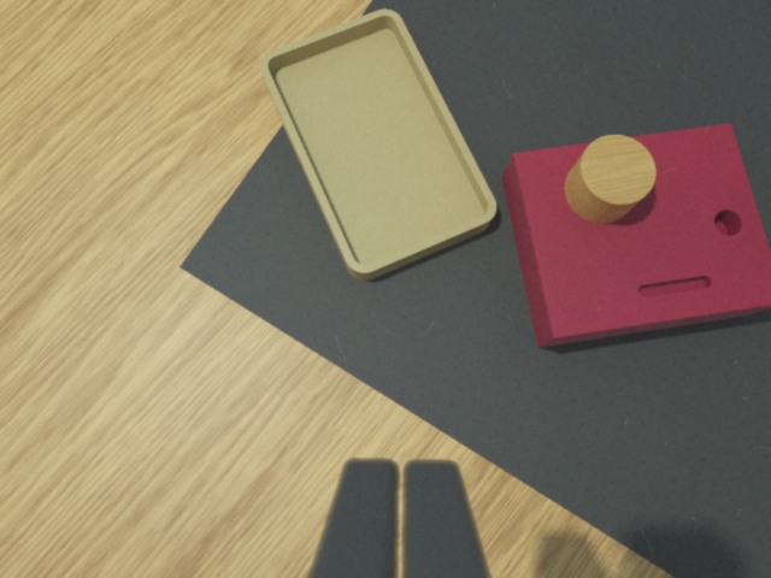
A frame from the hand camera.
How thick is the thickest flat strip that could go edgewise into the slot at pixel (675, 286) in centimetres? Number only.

0.6

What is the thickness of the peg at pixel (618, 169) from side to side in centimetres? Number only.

3.5

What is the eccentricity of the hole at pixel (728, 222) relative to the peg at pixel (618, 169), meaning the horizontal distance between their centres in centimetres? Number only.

6.5

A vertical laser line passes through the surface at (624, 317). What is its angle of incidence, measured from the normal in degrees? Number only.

0

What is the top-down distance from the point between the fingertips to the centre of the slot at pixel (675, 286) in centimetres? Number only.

16.3

